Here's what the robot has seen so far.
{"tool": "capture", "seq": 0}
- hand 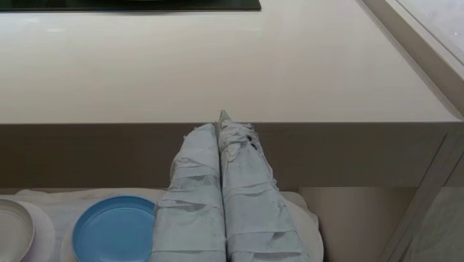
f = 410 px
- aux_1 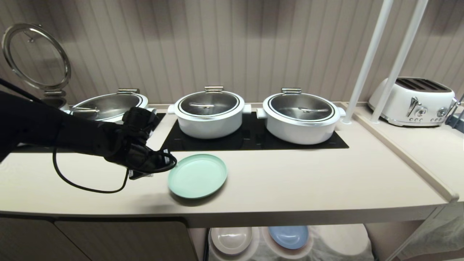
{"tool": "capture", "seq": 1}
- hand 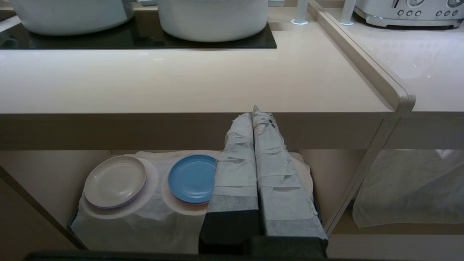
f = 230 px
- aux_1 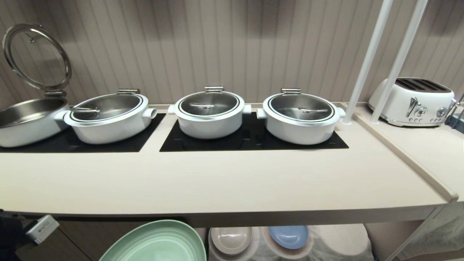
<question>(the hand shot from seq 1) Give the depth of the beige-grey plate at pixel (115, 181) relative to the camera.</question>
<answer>77.1 centimeters</answer>
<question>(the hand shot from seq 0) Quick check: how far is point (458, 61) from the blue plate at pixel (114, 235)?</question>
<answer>61.5 centimeters</answer>
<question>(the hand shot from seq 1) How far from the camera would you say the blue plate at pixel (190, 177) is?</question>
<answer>78.5 centimeters</answer>
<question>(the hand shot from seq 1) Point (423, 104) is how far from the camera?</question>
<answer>40.7 centimeters</answer>
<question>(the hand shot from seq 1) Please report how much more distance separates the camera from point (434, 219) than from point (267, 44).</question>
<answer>15.3 centimeters</answer>
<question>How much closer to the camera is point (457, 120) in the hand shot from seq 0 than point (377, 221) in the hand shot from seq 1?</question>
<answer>32.6 centimeters</answer>
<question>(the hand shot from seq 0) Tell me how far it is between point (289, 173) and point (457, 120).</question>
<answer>16.9 centimeters</answer>
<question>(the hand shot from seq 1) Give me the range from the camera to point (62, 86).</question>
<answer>45.3 centimeters</answer>
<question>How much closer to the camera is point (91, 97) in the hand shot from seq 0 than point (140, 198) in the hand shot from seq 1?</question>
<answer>32.4 centimeters</answer>
